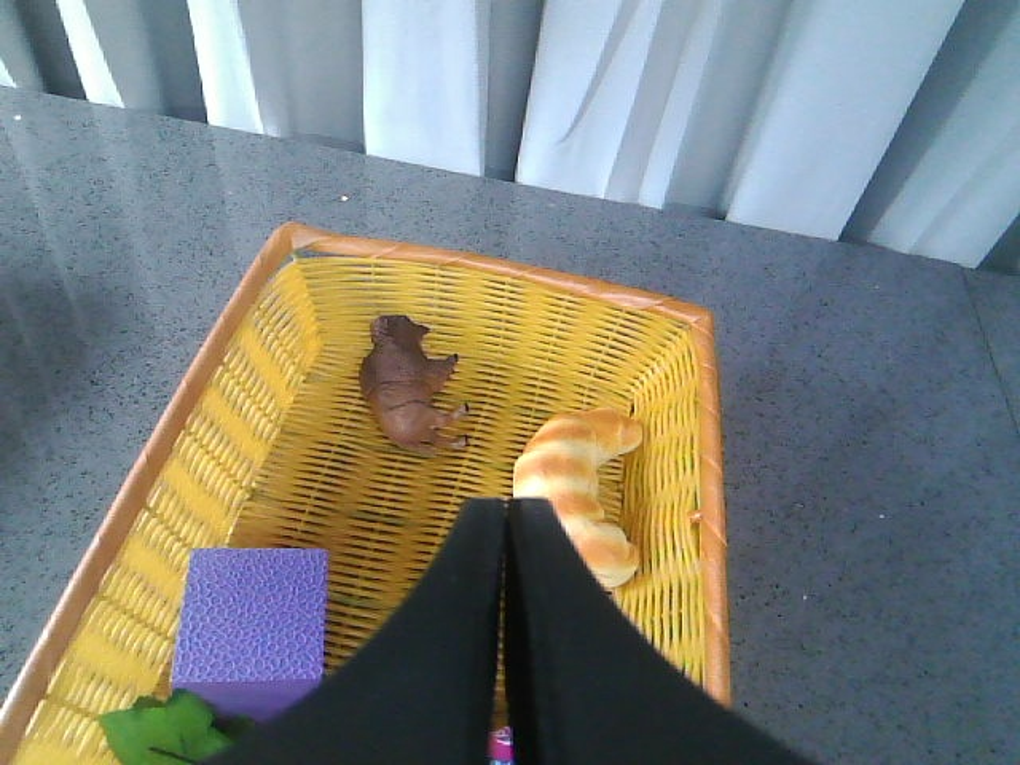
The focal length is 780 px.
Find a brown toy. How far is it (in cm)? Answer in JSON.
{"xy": [402, 381], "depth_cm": 47.4}
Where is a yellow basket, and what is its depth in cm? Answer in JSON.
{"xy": [266, 453], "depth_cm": 45.8}
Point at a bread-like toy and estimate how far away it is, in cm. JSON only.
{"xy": [561, 458], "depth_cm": 44.2}
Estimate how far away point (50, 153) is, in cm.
62.2
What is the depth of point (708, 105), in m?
0.61
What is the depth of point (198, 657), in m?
0.33
